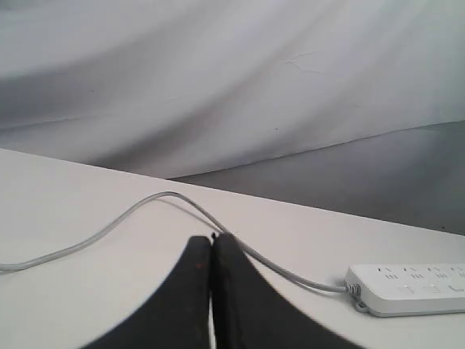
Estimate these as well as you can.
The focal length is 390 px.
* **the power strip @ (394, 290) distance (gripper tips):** 17.1 inches.
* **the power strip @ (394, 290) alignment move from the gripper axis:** 8.8 inches right / 8.9 inches down.
